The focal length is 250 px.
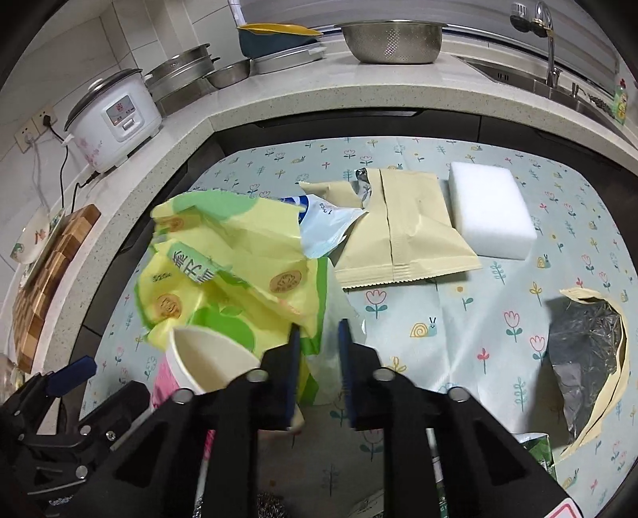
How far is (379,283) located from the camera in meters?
0.171

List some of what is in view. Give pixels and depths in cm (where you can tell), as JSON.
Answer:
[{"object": "crumpled yellow-green plastic bag", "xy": [239, 271], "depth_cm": 11.7}, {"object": "sink", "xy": [558, 93]}, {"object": "blue-white packet", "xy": [327, 223], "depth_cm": 17.2}, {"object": "colander", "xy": [393, 40]}, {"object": "torn foil-lined wrapper", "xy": [586, 351]}, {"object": "white sponge block", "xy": [491, 207], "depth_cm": 16.2}]

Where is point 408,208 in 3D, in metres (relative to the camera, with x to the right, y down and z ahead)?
(0.065, -0.044, 0.172)

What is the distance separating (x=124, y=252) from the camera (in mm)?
270

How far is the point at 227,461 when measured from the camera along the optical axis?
4.2 centimetres

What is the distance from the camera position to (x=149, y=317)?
0.434 feet

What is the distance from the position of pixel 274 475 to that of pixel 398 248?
0.590 feet

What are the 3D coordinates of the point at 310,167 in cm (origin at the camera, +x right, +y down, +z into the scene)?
(-1.3, -13.2, 30.4)

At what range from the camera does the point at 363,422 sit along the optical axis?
0.066 meters

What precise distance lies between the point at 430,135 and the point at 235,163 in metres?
0.329

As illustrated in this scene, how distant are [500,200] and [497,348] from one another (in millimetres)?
122

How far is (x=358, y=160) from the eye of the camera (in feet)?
0.944

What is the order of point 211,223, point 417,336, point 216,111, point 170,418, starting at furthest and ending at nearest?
point 216,111 > point 417,336 > point 211,223 > point 170,418

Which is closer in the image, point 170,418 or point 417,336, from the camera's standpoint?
point 170,418

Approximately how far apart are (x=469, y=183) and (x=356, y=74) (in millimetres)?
334

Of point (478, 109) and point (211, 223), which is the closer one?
point (211, 223)

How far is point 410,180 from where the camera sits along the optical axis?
193 mm

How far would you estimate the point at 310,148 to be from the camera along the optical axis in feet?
1.100
